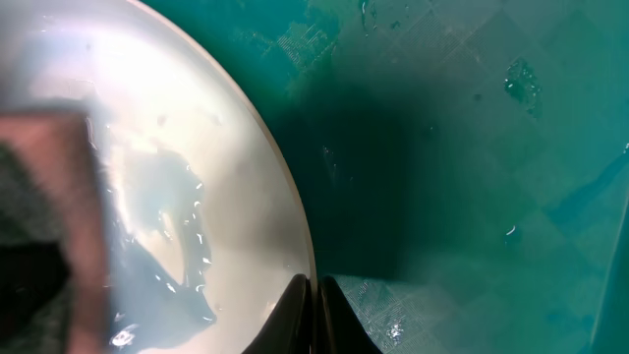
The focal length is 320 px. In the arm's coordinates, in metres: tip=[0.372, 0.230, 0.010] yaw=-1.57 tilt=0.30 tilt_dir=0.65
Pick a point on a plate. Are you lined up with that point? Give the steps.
Plate: at (187, 187)
Where the gripper would land: (318, 273)
Gap right in the picture ≈ -0.048 m
Gap up in the picture ≈ 0.026 m
Picture right, in the arm's axes = (cos(yaw), sin(yaw)) = (cos(-1.57), sin(-1.57)) = (0.001, -1.000)
Picture up, in the arm's axes = (-sin(yaw), cos(yaw)) = (1.000, 0.001)
Move = gap right × picture right + gap up × picture up = -0.048 × (0.001, -1.000) + 0.026 × (1.000, 0.001) = (0.026, 0.048) m
Goal = tip + move = (0.372, 0.230) + (0.026, 0.048) = (0.398, 0.278) m
Length of the move = √(0.026² + 0.048²) = 0.055 m
Lined up (within 0.02 m)? 0.055 ≥ 0.02, so no
